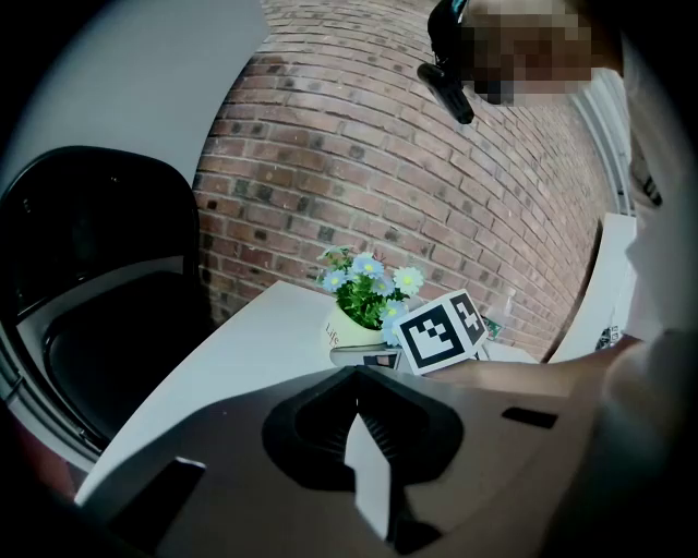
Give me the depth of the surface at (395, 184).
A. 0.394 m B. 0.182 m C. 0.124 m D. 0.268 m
A

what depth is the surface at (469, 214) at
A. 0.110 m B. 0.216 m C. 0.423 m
C

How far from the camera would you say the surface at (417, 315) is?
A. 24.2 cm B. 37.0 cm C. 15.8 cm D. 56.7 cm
C

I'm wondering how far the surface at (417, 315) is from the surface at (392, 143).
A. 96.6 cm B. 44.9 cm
B

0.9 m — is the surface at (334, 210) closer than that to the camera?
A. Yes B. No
A

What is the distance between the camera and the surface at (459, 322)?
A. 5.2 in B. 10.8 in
A

